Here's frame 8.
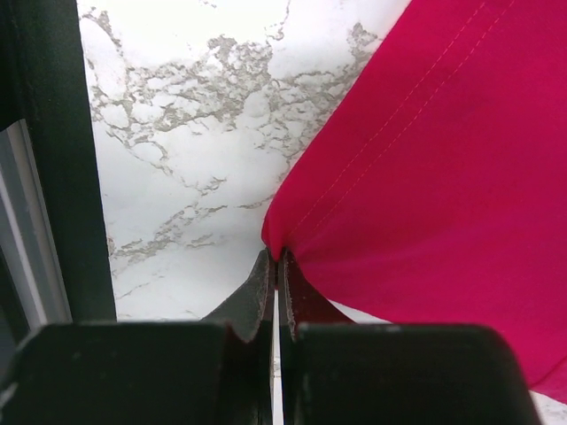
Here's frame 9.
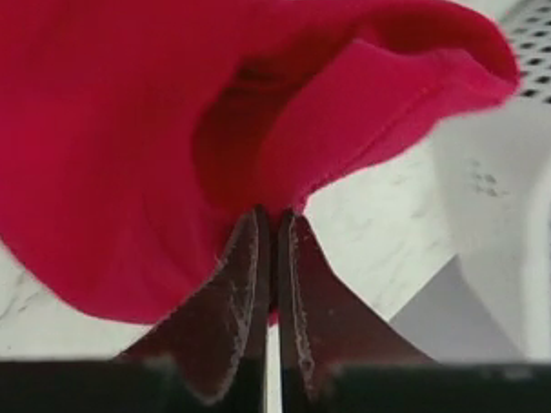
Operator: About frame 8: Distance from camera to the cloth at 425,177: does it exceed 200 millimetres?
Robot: No
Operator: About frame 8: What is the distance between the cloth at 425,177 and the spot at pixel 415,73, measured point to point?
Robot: 37 millimetres
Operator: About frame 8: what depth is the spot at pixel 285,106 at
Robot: 115 millimetres
